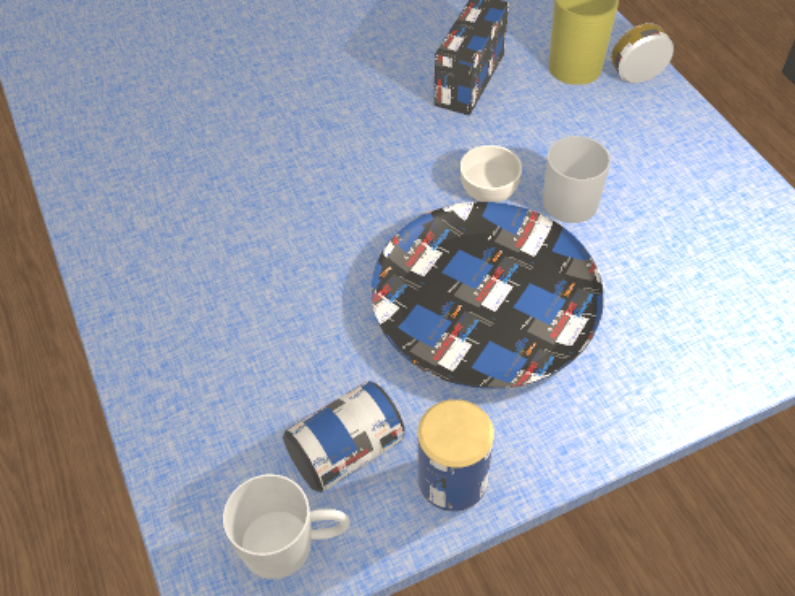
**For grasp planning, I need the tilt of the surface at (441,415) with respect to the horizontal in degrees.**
1°

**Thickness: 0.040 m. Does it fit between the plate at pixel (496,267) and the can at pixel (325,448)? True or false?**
True

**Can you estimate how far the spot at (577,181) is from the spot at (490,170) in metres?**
0.152 m

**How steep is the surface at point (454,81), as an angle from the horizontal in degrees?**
90°

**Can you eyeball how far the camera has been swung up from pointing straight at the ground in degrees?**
37°

